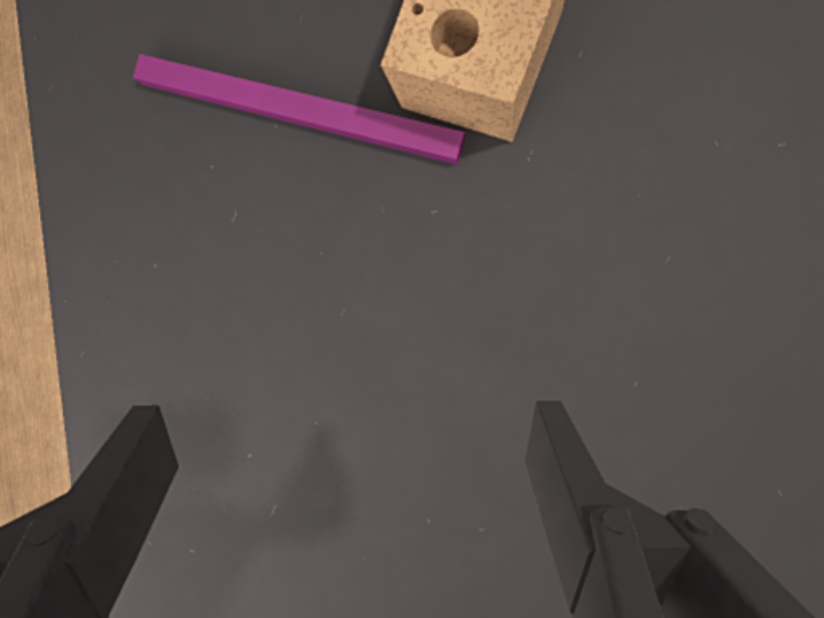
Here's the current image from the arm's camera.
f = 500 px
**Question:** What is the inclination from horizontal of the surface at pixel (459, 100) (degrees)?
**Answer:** 90

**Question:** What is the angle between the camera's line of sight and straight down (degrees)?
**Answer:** 11

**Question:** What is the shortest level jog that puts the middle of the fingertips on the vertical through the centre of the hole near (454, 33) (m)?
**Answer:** 0.185

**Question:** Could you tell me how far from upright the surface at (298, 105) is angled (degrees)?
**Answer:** 90

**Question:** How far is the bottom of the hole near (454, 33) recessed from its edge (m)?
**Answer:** 0.025

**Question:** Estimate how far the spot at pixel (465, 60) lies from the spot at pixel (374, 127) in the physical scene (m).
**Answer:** 0.081

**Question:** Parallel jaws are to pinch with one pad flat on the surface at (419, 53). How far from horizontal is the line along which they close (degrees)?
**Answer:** 90

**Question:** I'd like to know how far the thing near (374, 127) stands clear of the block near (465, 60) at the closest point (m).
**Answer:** 0.007

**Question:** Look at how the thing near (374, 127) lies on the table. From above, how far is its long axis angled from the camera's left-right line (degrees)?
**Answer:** 17

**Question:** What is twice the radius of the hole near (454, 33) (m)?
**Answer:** 0.027

